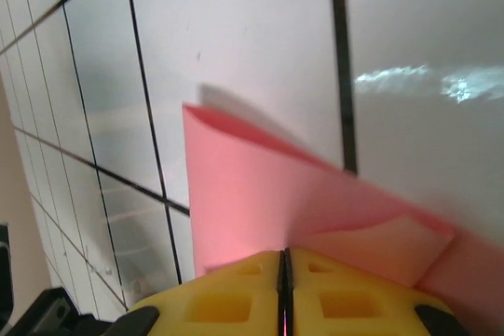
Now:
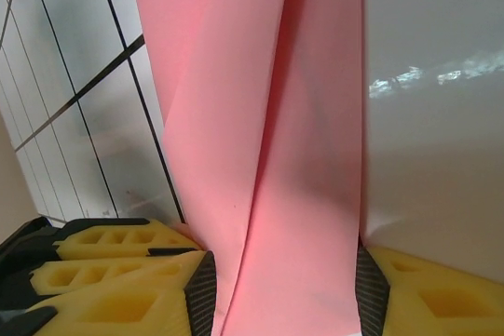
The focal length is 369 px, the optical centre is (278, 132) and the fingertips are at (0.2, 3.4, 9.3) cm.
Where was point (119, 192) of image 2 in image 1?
[126, 265]
